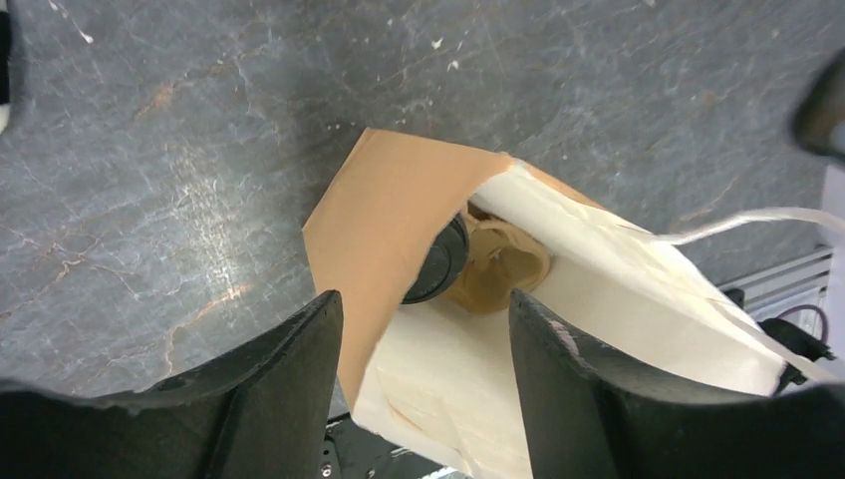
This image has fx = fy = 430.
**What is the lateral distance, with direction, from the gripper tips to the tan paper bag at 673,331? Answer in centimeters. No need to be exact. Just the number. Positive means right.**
17

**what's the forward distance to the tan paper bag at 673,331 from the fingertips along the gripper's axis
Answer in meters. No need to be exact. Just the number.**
0.05

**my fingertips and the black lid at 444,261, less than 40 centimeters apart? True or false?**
True.

